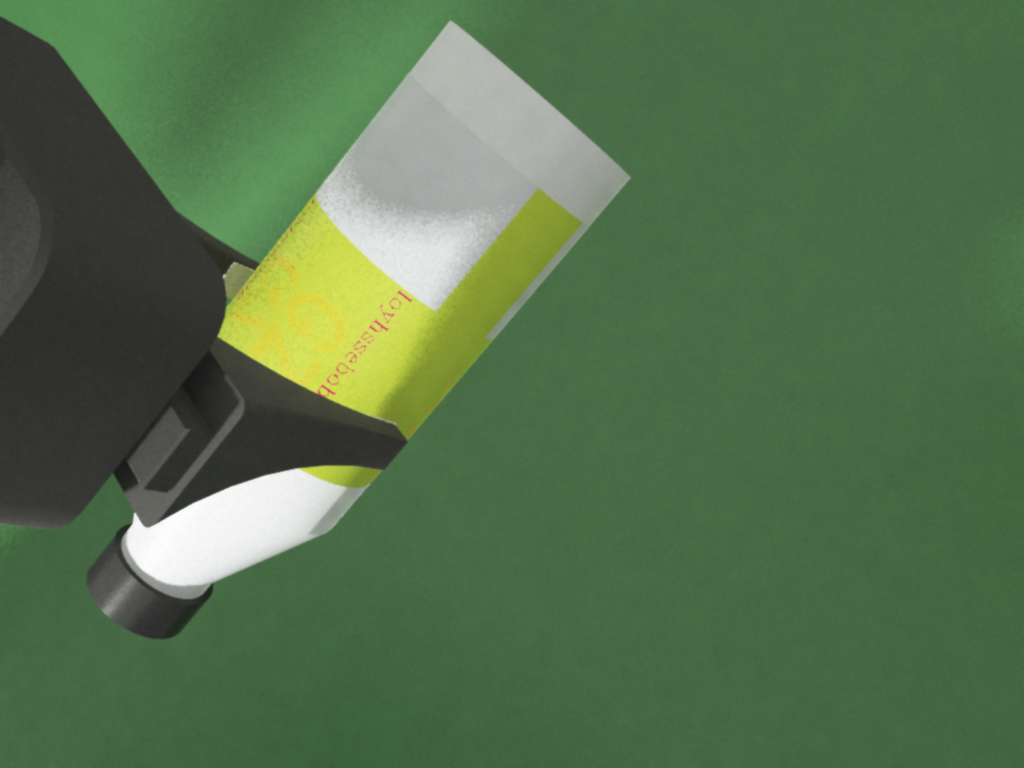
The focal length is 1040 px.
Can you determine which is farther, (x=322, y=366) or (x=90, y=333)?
(x=322, y=366)

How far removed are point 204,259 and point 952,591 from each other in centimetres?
128.0

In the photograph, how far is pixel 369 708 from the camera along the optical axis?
130.9 cm

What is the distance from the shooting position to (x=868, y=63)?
145.4cm

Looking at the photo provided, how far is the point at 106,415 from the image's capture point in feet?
0.54

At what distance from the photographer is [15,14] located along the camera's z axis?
63.77 inches

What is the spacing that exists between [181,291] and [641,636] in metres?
1.20

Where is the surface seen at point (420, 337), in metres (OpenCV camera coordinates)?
(-0.021, -0.011, 0.237)

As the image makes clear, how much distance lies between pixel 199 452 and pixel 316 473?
7.4 centimetres

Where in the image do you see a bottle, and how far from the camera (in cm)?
(379, 304), 23.2 cm

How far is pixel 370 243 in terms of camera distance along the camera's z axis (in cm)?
23.0

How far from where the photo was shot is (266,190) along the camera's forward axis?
1501 millimetres

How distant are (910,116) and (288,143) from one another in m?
0.88

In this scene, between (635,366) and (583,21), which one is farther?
(583,21)

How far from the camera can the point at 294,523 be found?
0.25 meters

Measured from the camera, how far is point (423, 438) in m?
1.39

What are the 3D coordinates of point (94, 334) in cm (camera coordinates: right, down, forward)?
(-6.1, -0.7, 15.2)
